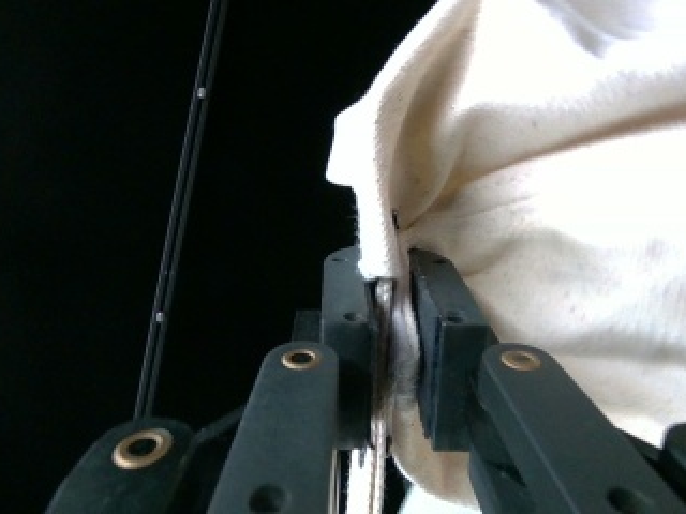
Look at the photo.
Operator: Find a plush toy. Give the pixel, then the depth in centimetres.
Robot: No plush toy visible
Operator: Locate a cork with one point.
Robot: Not in view
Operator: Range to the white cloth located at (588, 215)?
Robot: 13.7 centimetres
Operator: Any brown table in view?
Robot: No
